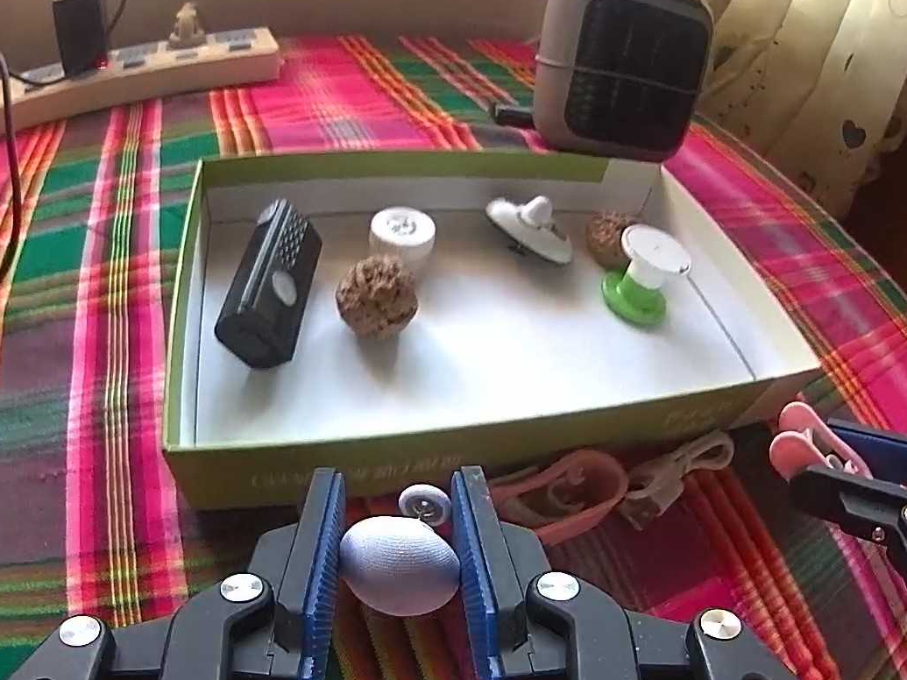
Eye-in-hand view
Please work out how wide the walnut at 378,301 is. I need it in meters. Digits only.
0.029
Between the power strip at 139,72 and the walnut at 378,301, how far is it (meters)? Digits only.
0.293
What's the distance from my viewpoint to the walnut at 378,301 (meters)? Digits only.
0.185
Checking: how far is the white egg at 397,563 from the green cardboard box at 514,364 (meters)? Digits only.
0.116
